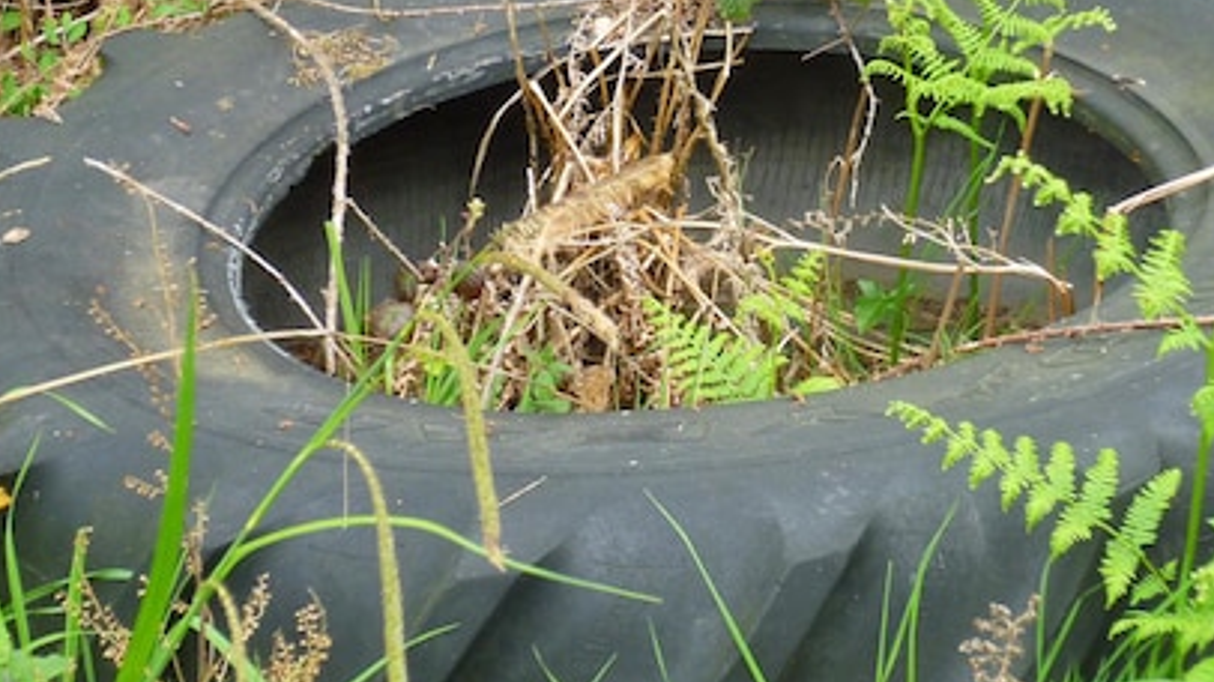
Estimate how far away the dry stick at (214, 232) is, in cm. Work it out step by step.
Edges: (84, 159), (333, 326)
True size ≈ 35.1 cm
Apparent size = √((333 - 84)² + (326 - 159)²) = 300 px
Focal length ≈ 2300 px
Distance from the camera = focal length × true size / apparent size = 2300 × 35.1 / 300 = 269.1 cm
